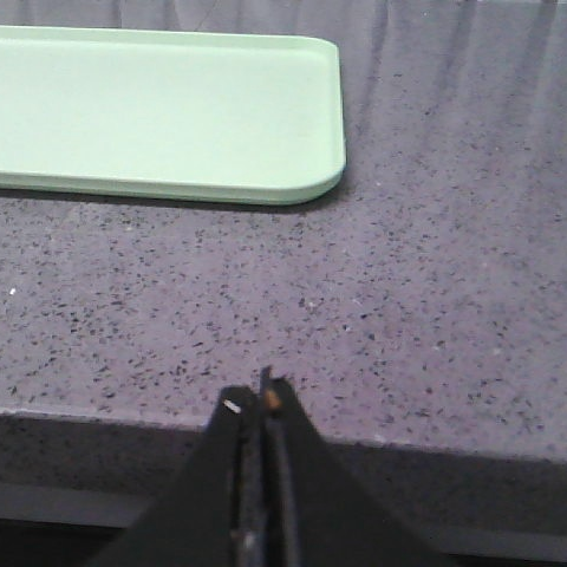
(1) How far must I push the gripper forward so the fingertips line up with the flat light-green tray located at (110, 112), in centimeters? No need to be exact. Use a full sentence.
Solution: Only counting the approach direction, the flat light-green tray located at (110, 112) is forward of the fingertip plane by 28cm.
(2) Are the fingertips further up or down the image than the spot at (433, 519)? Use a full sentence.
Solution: The fingertips are further up in the image.
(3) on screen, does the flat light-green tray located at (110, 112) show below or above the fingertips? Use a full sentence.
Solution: In the 2D image, the flat light-green tray located at (110, 112) is above the fingertips.
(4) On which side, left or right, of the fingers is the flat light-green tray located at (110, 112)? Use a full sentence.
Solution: To bring the tool in line with the flat light-green tray located at (110, 112), nudge it left.
